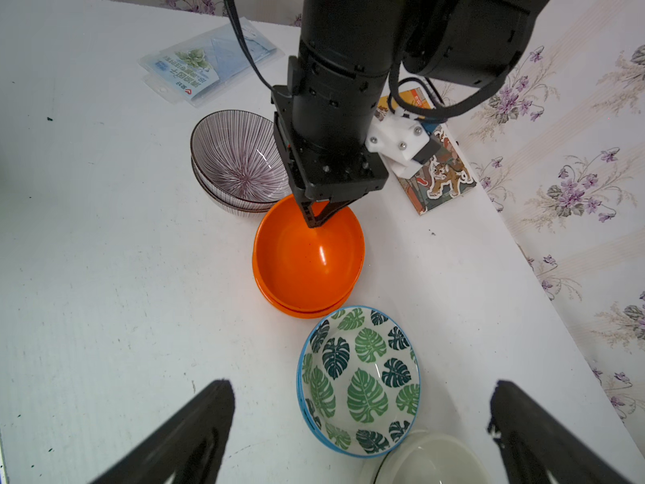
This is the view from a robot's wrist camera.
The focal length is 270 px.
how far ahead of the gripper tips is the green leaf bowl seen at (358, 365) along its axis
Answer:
15.0 cm
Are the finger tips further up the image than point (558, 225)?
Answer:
nope
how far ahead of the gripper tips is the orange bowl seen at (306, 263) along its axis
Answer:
20.3 cm
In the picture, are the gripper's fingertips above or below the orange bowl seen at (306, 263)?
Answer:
below
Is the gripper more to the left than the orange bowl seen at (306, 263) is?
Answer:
nope
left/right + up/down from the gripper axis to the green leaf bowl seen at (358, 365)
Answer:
left by 0.1 cm; down by 16.2 cm
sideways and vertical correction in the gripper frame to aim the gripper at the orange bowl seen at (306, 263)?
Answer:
left by 5.9 cm; down by 7.1 cm
